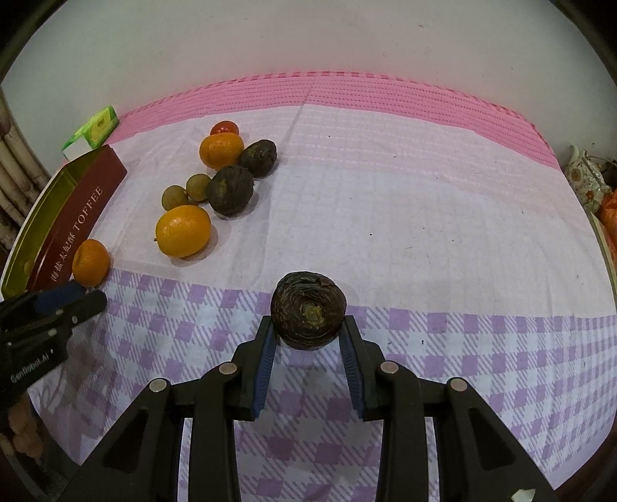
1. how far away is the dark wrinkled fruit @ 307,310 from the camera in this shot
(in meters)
About 0.109 meters.
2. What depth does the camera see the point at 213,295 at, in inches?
The camera is 5.6 inches from the point at 213,295.
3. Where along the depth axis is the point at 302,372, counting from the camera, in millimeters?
I'd say 116 millimeters.
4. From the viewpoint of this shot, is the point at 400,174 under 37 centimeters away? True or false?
True.
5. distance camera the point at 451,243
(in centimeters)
Its depth is about 14.8 centimeters.
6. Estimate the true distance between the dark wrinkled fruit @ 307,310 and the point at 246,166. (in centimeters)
Best guess: 13.3 centimeters.
